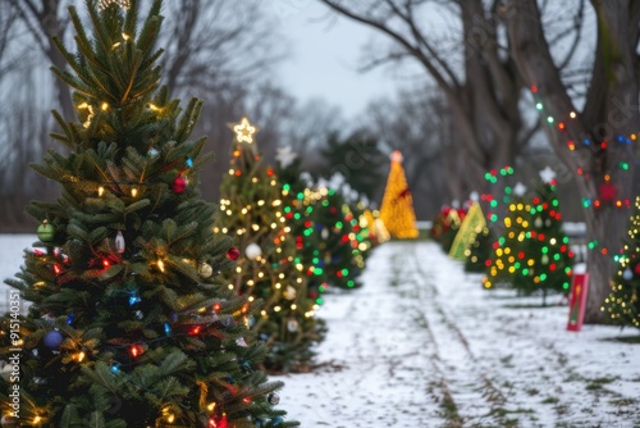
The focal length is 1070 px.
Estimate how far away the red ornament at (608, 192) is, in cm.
1552.3
